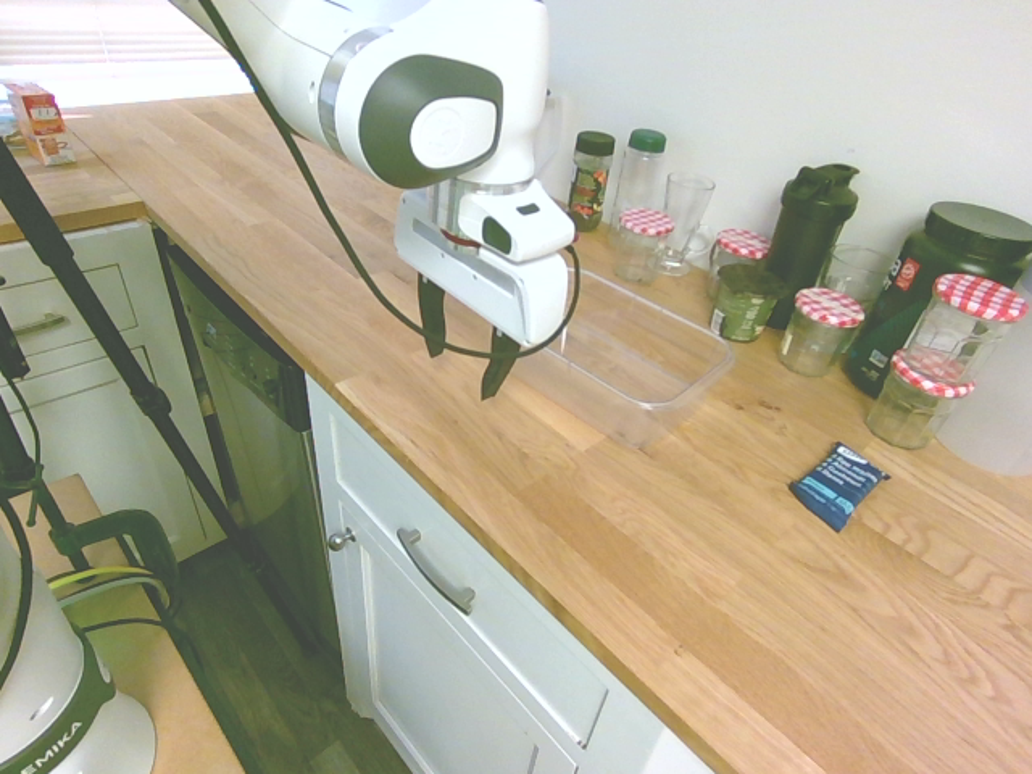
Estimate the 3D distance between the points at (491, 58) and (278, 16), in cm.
14.4
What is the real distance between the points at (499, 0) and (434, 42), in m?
0.06
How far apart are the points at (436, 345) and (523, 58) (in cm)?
30.5
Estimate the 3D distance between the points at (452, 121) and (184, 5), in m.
0.17
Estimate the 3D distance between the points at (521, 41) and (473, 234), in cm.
14.2
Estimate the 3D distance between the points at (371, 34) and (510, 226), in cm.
15.7
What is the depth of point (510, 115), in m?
0.46
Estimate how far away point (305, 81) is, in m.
0.42
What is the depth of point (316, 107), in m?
0.42
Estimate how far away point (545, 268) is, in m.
0.51
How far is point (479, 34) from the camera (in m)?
0.41
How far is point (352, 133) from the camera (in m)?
0.40
